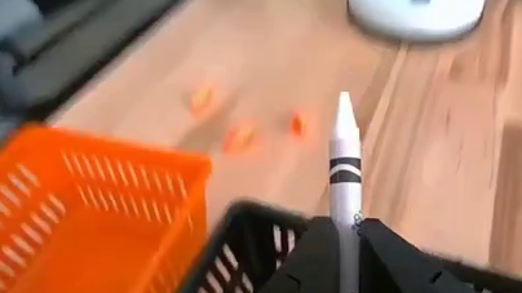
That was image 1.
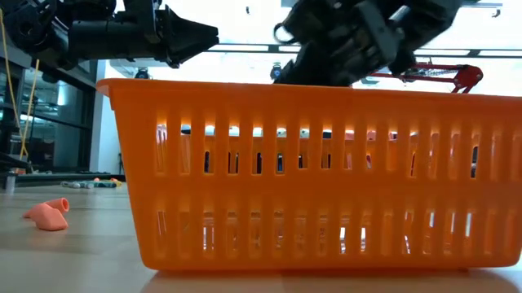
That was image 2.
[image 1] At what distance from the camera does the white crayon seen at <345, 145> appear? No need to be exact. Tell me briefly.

The depth of the white crayon seen at <345, 145> is 108 millimetres.

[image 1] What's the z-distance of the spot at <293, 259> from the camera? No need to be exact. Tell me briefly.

Looking through the camera, the spot at <293, 259> is about 78 millimetres away.

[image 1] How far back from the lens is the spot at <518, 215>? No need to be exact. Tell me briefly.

The spot at <518, 215> has a depth from the camera of 220 millimetres.

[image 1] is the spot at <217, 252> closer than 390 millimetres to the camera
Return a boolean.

true

